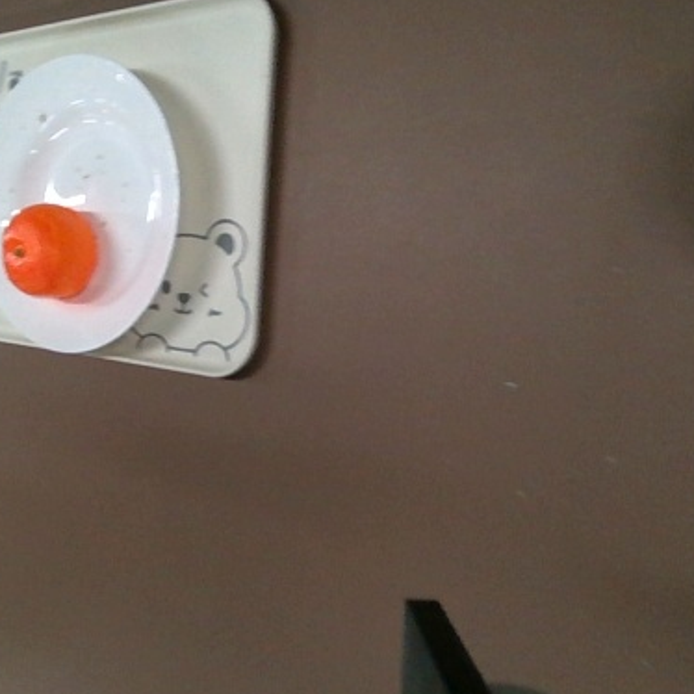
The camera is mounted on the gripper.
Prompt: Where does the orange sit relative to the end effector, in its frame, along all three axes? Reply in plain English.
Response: It needs 13.0 cm to the left, 9.2 cm up and 39.2 cm forward.

